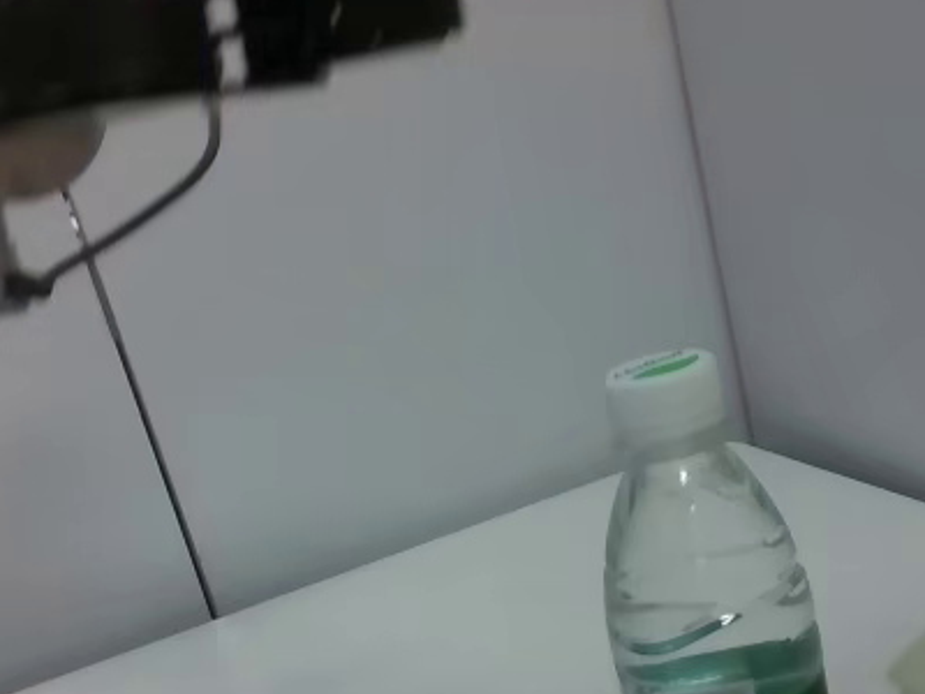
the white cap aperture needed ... 31 millimeters
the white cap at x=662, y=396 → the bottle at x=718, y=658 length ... 72 millimeters
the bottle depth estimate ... 378 millimeters
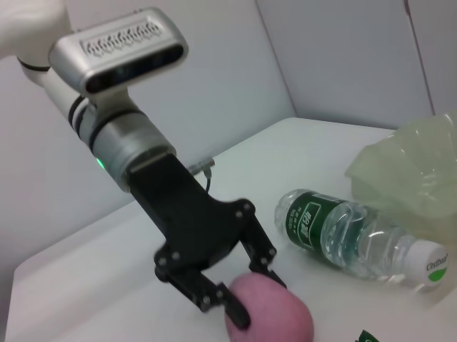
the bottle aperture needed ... 60 millimeters
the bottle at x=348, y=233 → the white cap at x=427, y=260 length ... 68 millimeters
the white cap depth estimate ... 315 millimeters
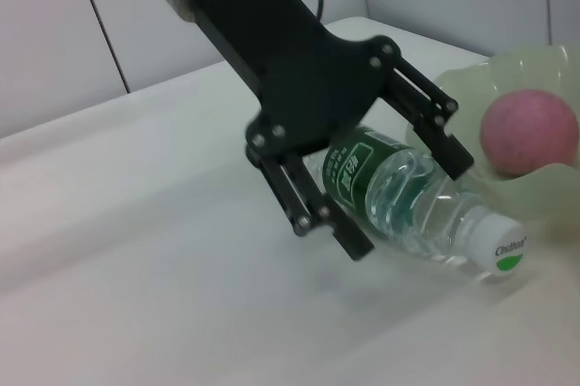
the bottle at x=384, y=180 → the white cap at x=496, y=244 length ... 85 millimeters
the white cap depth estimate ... 338 millimeters
